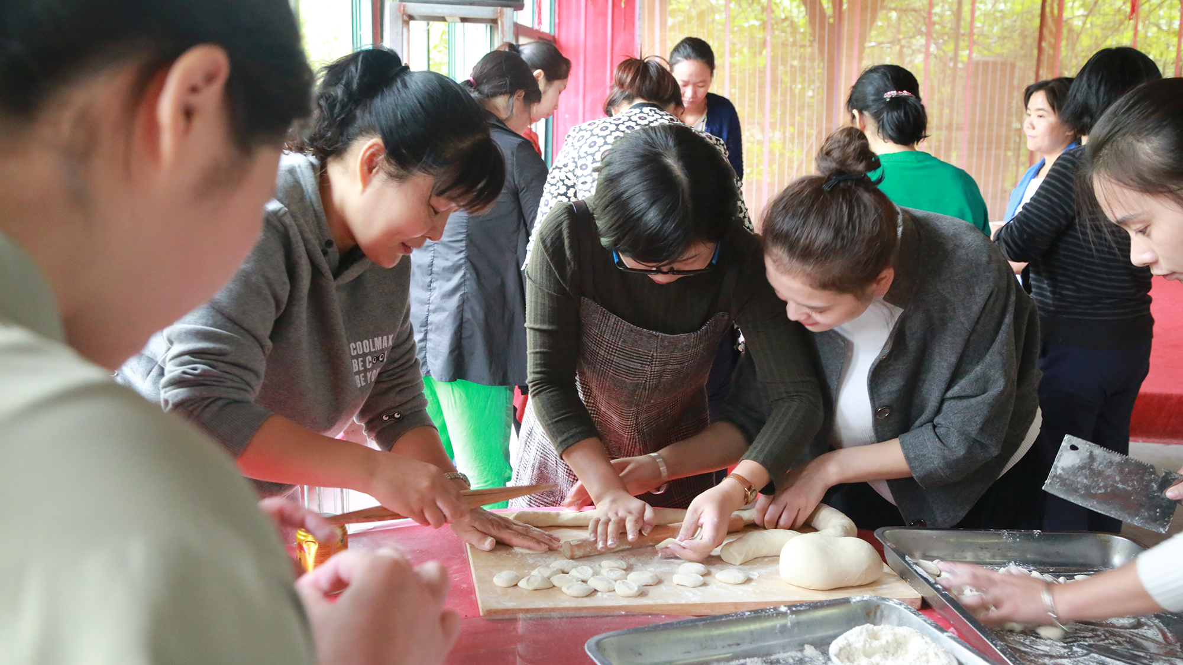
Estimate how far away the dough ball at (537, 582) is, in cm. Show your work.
Opposite edges: (517, 584), (550, 580)
Actual size ≈ 5.4 cm
Size in the image = √((550 − 517)² + (584 − 580)²) = 33 px
Focal length ≈ 820 px
Depth = focal length × actual size / size in the image = 820 × 5.4 / 33 = 134.2 cm
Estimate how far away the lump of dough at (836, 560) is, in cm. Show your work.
Opposite edges: (780, 557), (882, 566)
Actual size ≈ 17.5 cm
Size in the image = √((882 − 780)² + (566 − 557)²) = 102 px
Depth = focal length × actual size / size in the image = 820 × 17.5 / 102 = 140.7 cm
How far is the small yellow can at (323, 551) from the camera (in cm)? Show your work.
Opposite edges: (296, 547), (348, 547)
Actual size ≈ 7.9 cm
Size in the image = 348 − 296 = 52 px
Depth = focal length × actual size / size in the image = 820 × 7.9 / 52 = 124.6 cm
